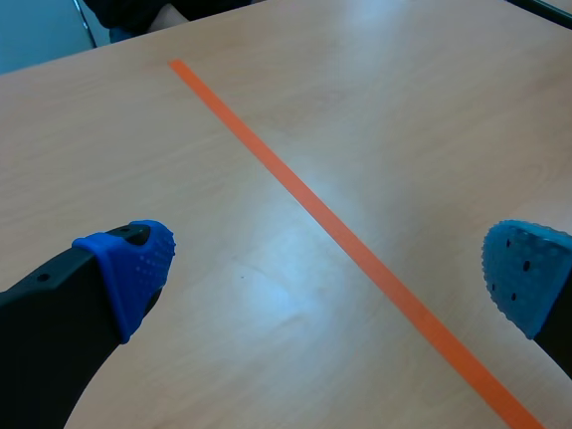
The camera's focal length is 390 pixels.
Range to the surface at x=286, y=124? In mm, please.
Maybe 444 mm.
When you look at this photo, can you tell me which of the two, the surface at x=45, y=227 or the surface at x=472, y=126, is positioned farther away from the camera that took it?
The surface at x=472, y=126 is the farther one.
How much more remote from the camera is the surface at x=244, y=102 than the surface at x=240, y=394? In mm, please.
The surface at x=244, y=102 sits 190 mm further back.
